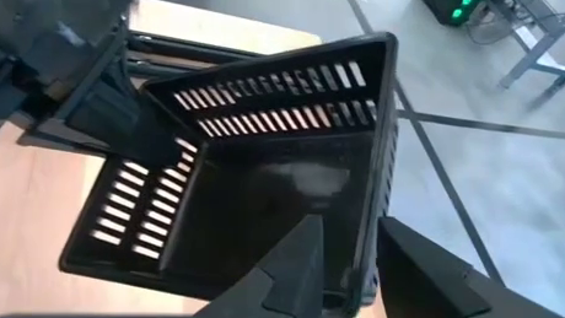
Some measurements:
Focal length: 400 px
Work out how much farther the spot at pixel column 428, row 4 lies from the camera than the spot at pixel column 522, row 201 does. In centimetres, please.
127 centimetres.
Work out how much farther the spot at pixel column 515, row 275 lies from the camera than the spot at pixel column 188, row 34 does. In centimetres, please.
98 centimetres.
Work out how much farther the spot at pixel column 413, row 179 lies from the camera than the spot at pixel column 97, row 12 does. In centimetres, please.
165 centimetres.
